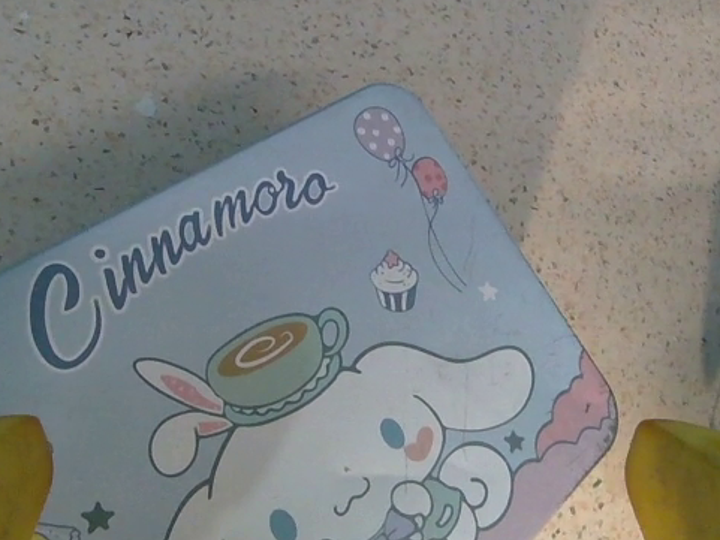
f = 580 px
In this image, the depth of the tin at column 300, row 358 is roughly 14.5 centimetres.
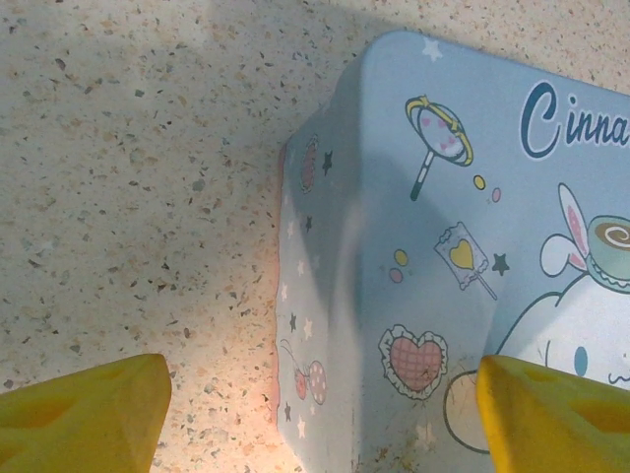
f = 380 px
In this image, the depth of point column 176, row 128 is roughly 14.3 centimetres.
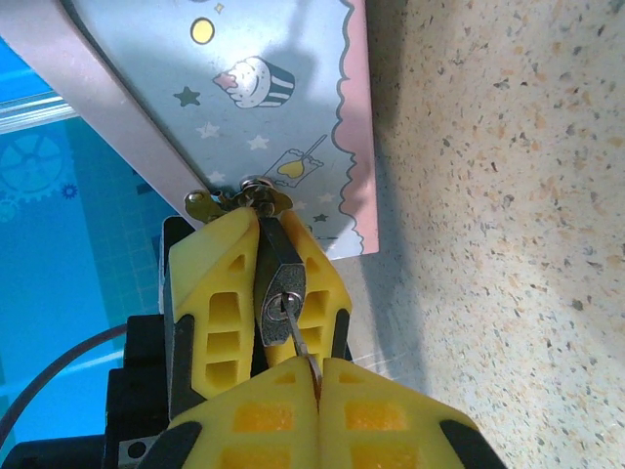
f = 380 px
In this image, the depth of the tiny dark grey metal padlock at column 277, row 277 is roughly 11.2 centimetres.
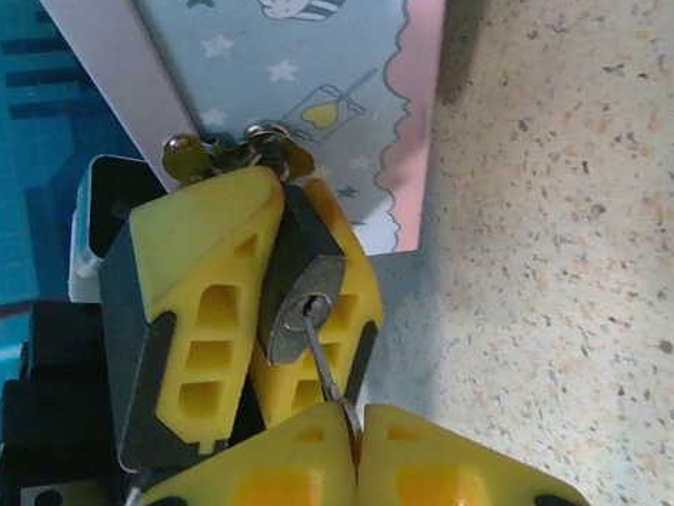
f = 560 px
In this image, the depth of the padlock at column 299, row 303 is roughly 12.2 centimetres.
